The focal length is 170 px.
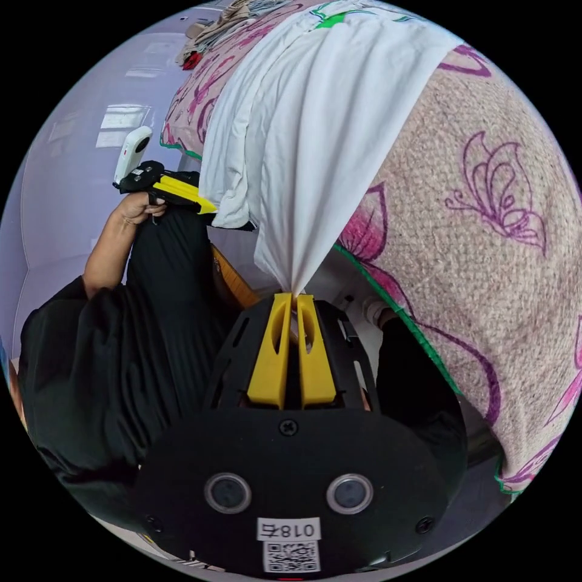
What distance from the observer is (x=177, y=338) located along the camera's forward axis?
0.789 feet

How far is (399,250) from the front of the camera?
0.109 m

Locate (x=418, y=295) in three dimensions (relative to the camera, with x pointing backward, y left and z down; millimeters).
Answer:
(-117, -100, -2)

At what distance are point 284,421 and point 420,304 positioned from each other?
13.4 cm

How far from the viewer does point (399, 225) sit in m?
0.099

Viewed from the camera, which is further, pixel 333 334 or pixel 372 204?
pixel 372 204

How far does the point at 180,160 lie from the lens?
1.640 meters

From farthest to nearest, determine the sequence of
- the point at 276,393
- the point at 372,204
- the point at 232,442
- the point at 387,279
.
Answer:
the point at 387,279, the point at 372,204, the point at 276,393, the point at 232,442

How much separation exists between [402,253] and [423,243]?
0.019 metres

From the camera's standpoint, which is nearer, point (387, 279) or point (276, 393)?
point (276, 393)

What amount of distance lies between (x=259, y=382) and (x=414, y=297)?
0.133m

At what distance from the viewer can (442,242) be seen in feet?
0.267

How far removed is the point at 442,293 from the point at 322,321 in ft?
0.302

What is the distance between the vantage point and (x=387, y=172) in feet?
0.284

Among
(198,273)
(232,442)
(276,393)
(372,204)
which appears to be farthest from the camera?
(198,273)

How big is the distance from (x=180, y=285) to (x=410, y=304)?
365 millimetres

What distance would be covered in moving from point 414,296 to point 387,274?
3.0cm

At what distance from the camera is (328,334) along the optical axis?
0.085 metres

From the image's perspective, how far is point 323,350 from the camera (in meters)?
0.077

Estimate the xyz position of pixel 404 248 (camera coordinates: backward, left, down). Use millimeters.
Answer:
(-105, -79, -36)

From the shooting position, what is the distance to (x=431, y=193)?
73 millimetres

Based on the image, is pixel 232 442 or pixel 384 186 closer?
pixel 232 442

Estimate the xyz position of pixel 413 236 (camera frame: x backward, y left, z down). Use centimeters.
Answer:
(-9.5, -8.1, -4.2)
